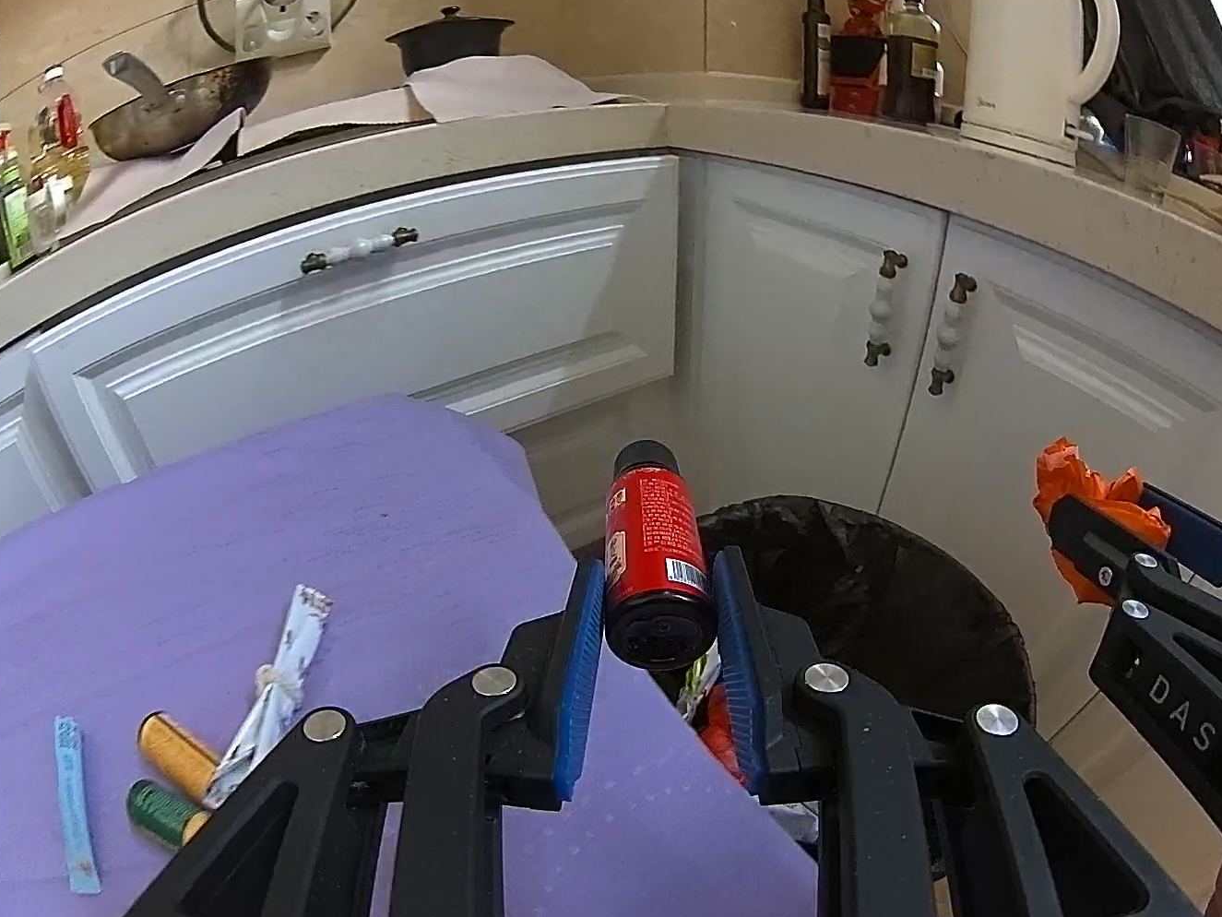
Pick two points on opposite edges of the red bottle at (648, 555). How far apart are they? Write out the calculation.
Real size ≈ 2.1 cm
Opposite edges: (605, 555), (703, 555)
Apparent size = 703 - 605 = 98 px
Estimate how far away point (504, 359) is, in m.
0.63
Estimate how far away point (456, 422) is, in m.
0.35
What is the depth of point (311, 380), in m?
0.50
